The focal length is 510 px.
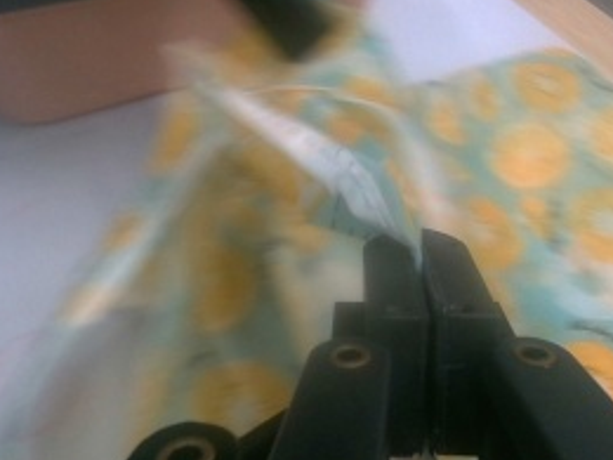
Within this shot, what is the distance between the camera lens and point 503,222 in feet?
0.866

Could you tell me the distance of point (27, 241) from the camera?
0.264 metres

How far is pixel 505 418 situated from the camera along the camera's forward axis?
61 millimetres

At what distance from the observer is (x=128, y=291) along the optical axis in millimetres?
242

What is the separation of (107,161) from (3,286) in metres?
0.083

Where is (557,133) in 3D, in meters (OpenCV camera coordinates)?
(0.152, -0.059, 0.297)

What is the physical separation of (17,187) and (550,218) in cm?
28.1

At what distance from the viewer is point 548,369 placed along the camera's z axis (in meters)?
0.064

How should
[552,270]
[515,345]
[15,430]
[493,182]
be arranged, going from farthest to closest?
[493,182] > [552,270] > [15,430] > [515,345]

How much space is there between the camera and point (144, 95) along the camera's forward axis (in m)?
0.318

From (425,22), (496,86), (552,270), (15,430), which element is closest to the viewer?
(15,430)

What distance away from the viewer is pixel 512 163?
288 millimetres

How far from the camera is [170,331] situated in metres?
0.225

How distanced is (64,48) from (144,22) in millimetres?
41

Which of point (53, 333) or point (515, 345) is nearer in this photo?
point (515, 345)

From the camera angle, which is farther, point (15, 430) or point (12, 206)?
point (12, 206)

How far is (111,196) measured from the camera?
280 mm

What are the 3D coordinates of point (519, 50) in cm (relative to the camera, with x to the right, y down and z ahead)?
(15.7, -13.2, 36.4)

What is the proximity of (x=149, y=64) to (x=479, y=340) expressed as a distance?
0.277 metres

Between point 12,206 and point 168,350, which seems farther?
point 12,206

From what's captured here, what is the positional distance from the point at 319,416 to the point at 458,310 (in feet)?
0.095

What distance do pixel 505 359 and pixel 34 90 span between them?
0.951ft

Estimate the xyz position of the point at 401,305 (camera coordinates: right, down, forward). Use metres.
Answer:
(0.015, 0.012, 0.081)
